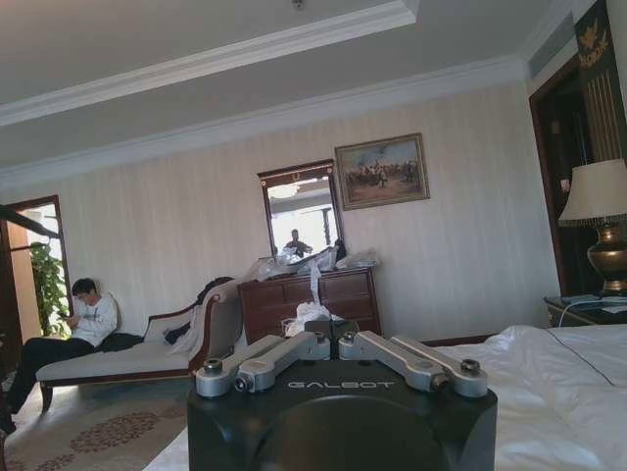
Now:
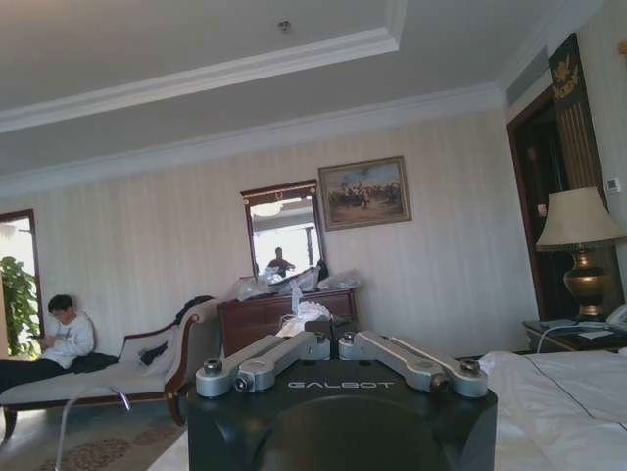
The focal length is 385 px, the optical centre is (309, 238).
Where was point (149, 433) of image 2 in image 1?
[176, 408]
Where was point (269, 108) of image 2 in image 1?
[284, 88]
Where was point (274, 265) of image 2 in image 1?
[292, 246]
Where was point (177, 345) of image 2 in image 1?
[200, 325]
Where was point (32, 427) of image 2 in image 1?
[67, 401]
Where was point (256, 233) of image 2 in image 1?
[273, 214]
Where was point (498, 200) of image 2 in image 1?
[519, 176]
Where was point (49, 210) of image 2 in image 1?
[73, 196]
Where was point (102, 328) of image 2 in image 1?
[127, 308]
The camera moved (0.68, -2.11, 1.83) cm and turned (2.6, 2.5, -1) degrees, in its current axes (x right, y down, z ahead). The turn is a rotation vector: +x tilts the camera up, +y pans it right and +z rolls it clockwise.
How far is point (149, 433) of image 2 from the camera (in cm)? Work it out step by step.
Same point in image 1: (176, 408)
Lens distortion: small
With the camera's turn undone = (176, 408) rotated by (-2.6, -2.5, 1) degrees = (151, 430)
Shift in y = 430 - 433 = -3 px, too small to triangulate
Depth ≈ 293.6 cm
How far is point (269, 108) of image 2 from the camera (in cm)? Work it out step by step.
Same point in image 1: (284, 88)
Lens distortion: small
With the camera's turn undone = (284, 88) rotated by (-2.6, -2.5, 1) degrees = (270, 107)
Shift in x = 270 - 269 = 1 px, too small to triangulate
Depth ≈ 336.8 cm
